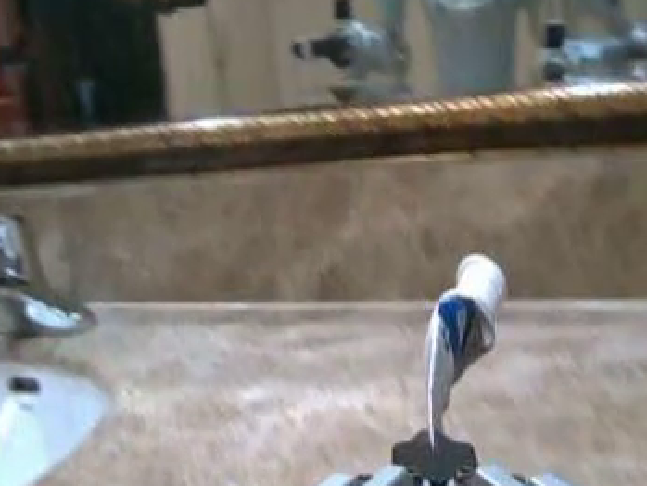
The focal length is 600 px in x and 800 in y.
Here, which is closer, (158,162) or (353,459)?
(353,459)

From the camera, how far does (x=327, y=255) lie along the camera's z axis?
0.736 m

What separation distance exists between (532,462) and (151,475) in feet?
0.965

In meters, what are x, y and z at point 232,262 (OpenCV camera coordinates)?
(-0.113, 0.019, 0.782)

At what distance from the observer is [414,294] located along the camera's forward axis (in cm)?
70.7

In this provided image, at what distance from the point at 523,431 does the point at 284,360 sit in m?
0.267

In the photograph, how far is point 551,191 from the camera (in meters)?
0.633

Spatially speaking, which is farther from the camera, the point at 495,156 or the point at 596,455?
the point at 495,156

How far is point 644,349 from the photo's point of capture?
527 millimetres

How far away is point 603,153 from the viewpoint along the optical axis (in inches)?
23.95

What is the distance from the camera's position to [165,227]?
0.806 meters

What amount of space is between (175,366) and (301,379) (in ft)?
0.505

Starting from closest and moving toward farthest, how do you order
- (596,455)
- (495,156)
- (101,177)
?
(596,455), (495,156), (101,177)

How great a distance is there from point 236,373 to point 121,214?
0.297 meters

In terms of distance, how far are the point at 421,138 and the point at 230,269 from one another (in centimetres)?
27.9

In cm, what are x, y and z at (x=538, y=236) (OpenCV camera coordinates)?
(23.9, -0.5, 64.6)

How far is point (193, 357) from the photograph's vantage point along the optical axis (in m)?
0.672

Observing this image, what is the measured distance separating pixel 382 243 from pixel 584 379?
0.276 m

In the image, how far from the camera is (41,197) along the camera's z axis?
86.2cm

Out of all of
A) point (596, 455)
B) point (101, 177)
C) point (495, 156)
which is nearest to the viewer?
point (596, 455)

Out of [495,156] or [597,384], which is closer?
[597,384]

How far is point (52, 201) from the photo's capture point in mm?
857

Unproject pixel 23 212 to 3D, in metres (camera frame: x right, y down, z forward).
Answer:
(-0.406, -0.030, 0.876)
